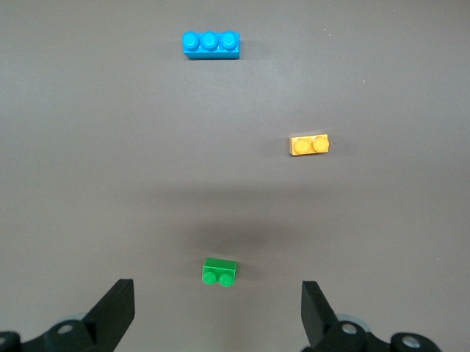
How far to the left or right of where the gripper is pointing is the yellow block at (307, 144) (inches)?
5.1 inches to the right, roughly.
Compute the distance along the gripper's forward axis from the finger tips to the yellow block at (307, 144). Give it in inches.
13.0 inches in the pointing direction.
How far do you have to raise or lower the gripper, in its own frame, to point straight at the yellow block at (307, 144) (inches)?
You'd move 3.6 inches up.
